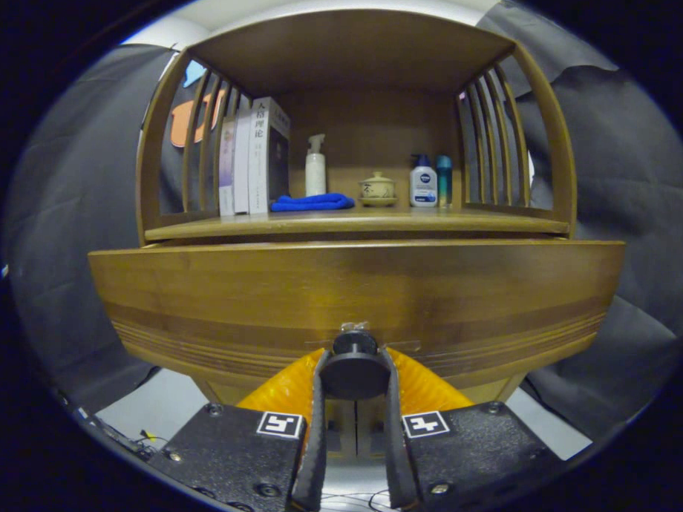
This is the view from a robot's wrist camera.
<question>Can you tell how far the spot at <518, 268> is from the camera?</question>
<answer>Its depth is about 12.4 cm.</answer>
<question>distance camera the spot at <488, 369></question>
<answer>14.7 cm, roughly.</answer>
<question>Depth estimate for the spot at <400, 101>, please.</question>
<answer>Around 45.6 cm.</answer>
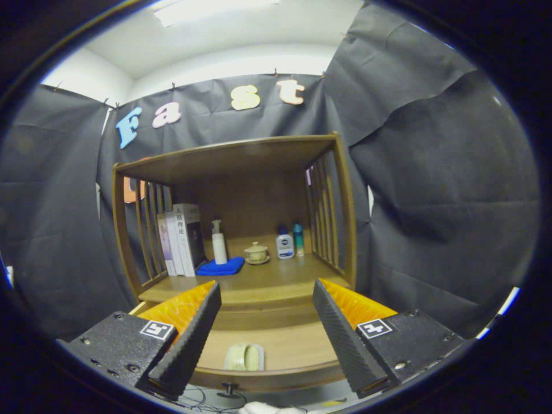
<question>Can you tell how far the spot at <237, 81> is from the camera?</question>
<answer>Its depth is about 105.1 cm.</answer>
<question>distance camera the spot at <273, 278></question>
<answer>48.2 cm, roughly.</answer>
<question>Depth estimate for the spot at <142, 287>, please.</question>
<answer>Around 35.1 cm.</answer>
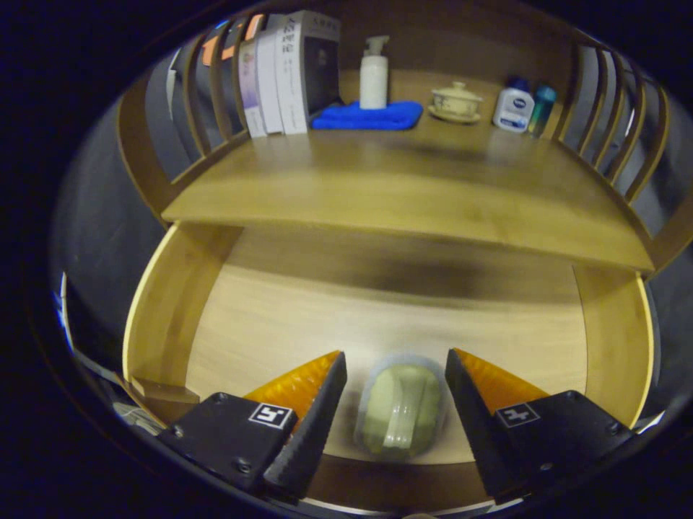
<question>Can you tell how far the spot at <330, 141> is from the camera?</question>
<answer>Its depth is about 23.7 cm.</answer>
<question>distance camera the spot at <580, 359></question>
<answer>13.9 cm, roughly.</answer>
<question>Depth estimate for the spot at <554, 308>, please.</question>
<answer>Around 19.1 cm.</answer>
